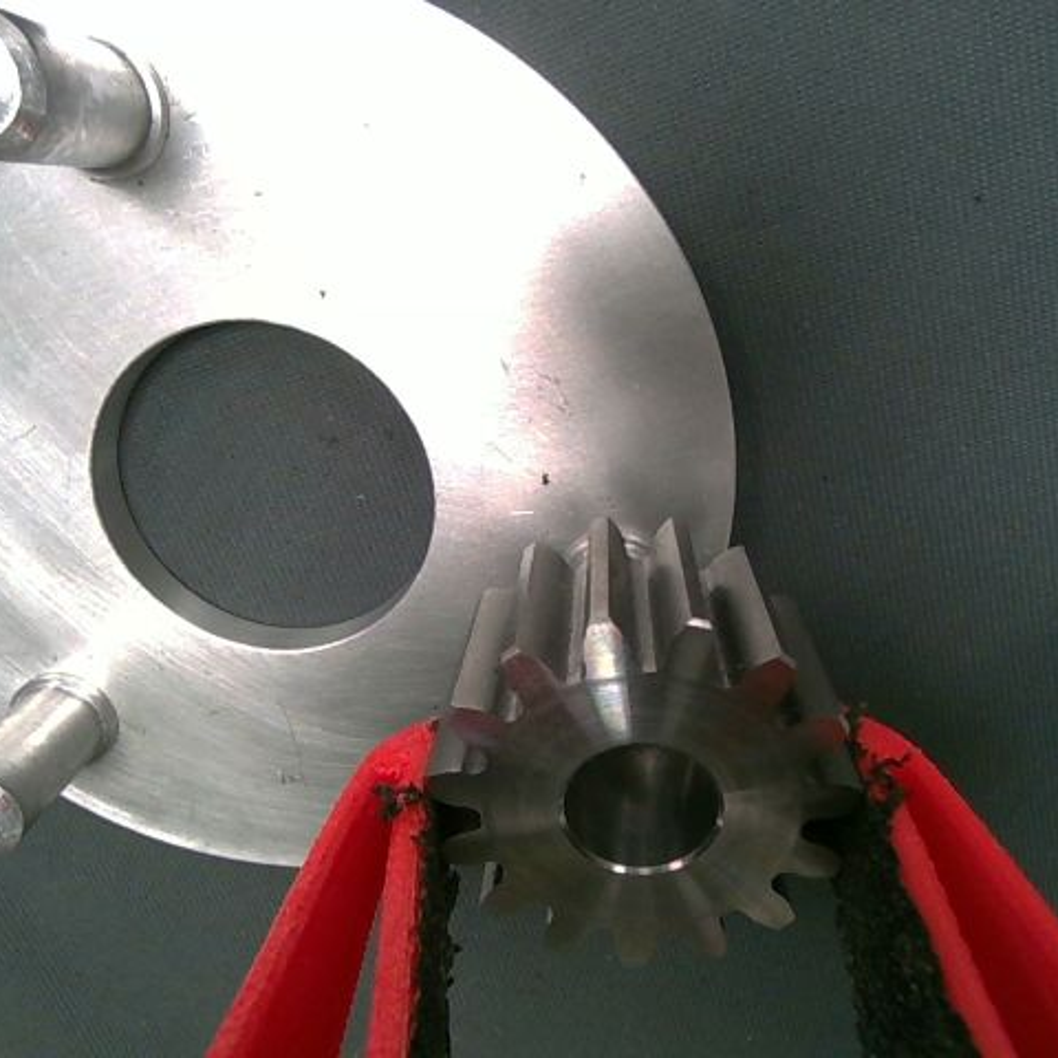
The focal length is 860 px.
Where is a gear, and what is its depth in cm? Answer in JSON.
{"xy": [642, 765], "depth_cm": 8.3}
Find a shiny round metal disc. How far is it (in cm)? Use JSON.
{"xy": [371, 186], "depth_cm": 10.9}
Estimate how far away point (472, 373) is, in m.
0.118
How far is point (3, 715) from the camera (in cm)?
13.8
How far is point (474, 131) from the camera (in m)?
0.107
